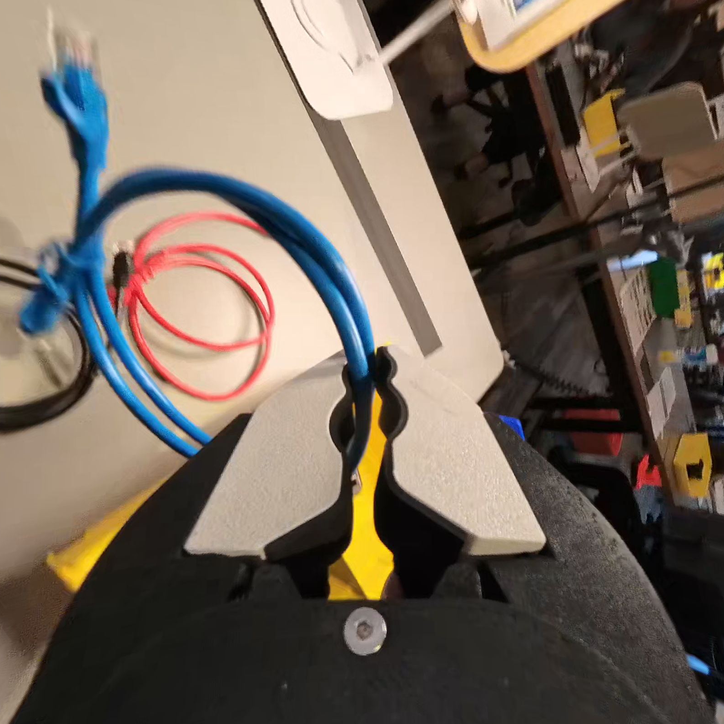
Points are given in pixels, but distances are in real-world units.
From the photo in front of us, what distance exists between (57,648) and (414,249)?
0.554 meters

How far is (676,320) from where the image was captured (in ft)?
5.642

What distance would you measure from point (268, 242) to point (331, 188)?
12.2cm

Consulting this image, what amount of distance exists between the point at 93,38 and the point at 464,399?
0.434m

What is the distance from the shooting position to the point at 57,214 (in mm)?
295

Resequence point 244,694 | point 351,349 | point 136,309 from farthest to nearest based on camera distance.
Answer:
point 136,309 → point 351,349 → point 244,694

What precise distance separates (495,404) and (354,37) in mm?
1923

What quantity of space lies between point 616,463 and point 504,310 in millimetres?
2217

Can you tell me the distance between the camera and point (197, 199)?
36.3cm

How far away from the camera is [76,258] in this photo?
143 millimetres

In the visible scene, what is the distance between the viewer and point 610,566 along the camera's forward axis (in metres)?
0.058

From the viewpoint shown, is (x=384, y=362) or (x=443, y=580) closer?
(x=443, y=580)

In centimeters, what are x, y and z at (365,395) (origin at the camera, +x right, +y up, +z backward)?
(0.2, -1.2, -12.2)

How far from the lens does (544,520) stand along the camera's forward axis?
0.066 meters

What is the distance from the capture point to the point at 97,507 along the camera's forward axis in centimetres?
28.8

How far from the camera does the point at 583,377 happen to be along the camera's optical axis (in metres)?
3.039

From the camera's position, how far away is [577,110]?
1.446m

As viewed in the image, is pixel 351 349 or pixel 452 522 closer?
pixel 452 522

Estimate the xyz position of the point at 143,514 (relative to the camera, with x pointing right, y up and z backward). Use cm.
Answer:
(-4.1, -2.9, -7.0)

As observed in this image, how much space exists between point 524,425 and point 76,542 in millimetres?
2413

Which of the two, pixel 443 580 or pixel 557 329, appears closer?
pixel 443 580

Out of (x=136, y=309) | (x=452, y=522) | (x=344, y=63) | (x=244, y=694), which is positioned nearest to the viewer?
(x=244, y=694)

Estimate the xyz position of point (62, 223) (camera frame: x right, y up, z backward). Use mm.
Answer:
(-230, 106, -296)
